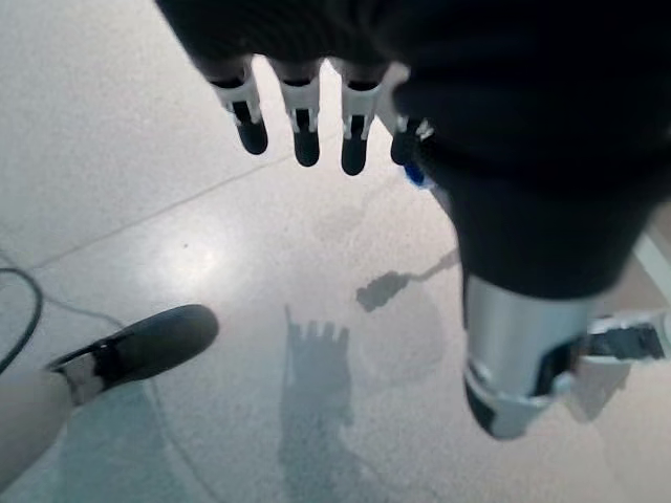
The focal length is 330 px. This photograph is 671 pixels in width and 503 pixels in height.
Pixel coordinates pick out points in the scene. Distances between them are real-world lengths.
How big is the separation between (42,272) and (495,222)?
0.557m

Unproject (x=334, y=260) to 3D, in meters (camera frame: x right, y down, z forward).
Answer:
(-0.011, -0.013, 0.493)

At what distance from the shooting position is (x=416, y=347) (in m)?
0.479

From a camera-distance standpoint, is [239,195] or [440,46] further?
[239,195]

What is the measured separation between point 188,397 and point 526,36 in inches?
18.89

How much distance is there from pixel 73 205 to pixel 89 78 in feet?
0.682

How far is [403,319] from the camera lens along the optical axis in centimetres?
48.6

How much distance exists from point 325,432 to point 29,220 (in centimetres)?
48.4

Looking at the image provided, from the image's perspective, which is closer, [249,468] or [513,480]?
[249,468]

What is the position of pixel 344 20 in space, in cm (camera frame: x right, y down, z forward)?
(0.0, -4.9, 6.6)

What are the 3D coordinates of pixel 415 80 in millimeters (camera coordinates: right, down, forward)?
(14, -37, 64)

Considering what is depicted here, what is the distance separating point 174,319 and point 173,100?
34.1 cm

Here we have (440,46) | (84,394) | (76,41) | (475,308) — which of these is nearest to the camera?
(440,46)

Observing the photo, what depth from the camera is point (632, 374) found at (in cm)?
51.7

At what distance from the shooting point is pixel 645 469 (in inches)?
19.01

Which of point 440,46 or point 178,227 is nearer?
point 440,46

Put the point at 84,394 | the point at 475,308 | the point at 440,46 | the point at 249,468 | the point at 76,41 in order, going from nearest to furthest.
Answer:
the point at 440,46, the point at 475,308, the point at 84,394, the point at 249,468, the point at 76,41

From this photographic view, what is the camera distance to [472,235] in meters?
0.072

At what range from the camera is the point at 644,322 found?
1.406 ft

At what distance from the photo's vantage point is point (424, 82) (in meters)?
0.063

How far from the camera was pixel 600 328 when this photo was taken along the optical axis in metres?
0.477

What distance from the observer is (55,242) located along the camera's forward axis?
0.440 meters

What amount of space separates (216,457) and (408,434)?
0.248m
